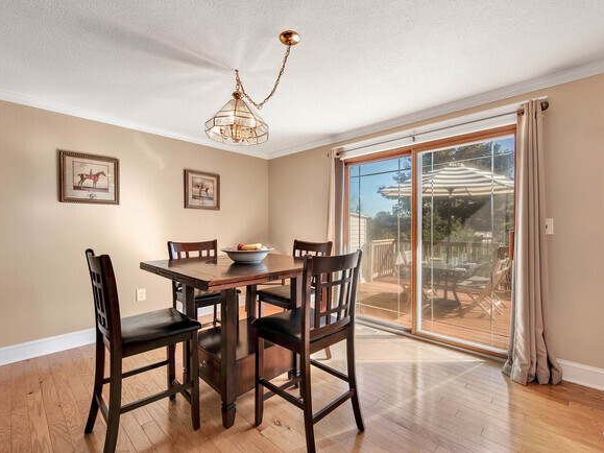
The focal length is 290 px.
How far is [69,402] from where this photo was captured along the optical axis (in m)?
1.96

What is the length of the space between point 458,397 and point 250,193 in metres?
3.52

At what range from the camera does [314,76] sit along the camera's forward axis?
235cm

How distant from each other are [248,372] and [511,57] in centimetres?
282

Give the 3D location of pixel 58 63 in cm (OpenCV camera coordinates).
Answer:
(-177, -119, 209)

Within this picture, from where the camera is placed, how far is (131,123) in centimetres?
325

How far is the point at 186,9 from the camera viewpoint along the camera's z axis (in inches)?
63.7

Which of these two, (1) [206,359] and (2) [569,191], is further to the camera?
(2) [569,191]

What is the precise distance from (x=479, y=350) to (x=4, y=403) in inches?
148

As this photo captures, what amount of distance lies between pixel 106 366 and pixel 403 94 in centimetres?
348

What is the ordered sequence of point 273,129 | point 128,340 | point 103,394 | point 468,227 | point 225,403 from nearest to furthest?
point 128,340 < point 225,403 < point 103,394 < point 468,227 < point 273,129

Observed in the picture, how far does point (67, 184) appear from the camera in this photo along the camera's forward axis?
282 cm

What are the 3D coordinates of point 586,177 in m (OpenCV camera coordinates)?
(2.10, -0.36, 2.24)

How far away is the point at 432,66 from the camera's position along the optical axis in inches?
87.1

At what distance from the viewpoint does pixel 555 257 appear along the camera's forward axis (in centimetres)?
236

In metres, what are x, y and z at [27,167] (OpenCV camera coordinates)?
(-2.51, -0.54, 2.61)

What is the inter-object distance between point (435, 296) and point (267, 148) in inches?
118

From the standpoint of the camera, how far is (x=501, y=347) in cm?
273

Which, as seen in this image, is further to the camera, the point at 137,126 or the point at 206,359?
the point at 137,126

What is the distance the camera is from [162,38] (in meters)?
1.85

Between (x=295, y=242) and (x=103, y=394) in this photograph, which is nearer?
(x=103, y=394)

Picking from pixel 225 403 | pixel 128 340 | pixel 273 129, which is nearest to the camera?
pixel 128 340

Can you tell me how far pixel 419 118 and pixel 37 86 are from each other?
3509 millimetres
